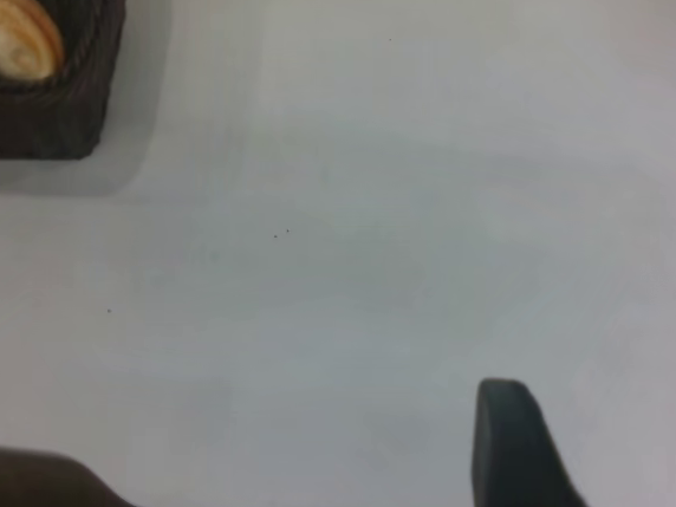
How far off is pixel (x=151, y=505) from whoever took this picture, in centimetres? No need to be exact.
39
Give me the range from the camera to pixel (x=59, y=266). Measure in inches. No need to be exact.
18
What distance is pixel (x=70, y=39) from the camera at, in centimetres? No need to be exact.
51
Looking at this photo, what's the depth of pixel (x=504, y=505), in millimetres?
88
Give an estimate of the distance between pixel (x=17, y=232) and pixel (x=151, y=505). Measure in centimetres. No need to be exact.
19
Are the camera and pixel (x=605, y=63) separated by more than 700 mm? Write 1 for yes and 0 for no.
0
